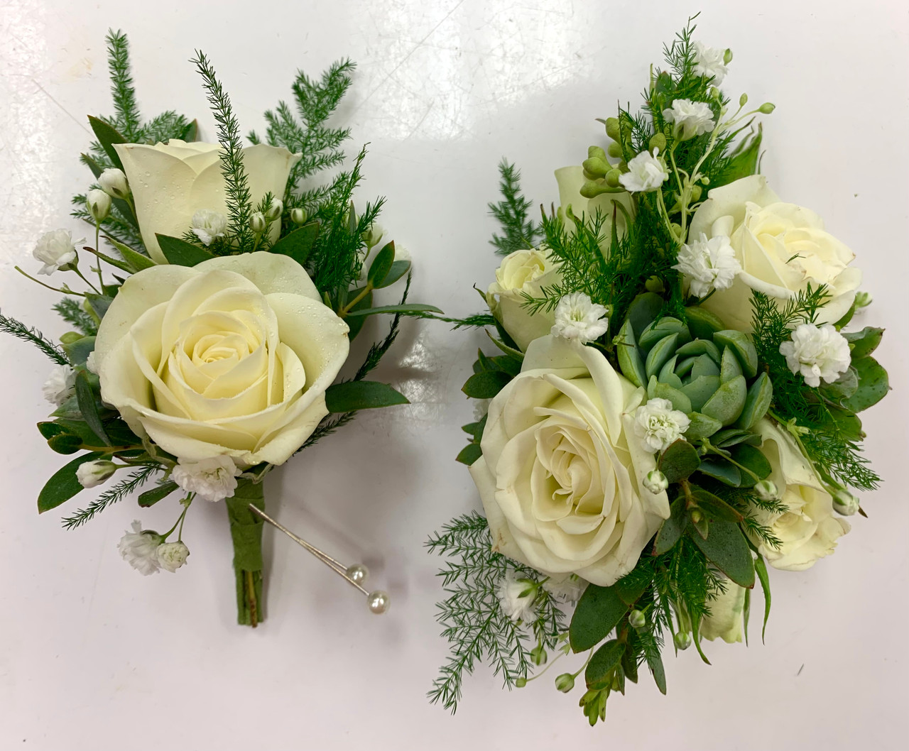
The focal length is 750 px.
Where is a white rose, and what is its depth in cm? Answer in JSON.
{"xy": [568, 467], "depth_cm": 15.7}
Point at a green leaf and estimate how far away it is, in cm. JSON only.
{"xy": [398, 309], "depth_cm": 18.4}
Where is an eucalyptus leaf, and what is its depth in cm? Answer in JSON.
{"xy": [362, 396], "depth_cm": 18.3}
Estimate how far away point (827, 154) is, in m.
0.21
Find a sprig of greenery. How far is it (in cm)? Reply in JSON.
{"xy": [228, 153], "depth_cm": 16.9}
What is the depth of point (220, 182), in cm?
17.3
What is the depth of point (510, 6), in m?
0.21
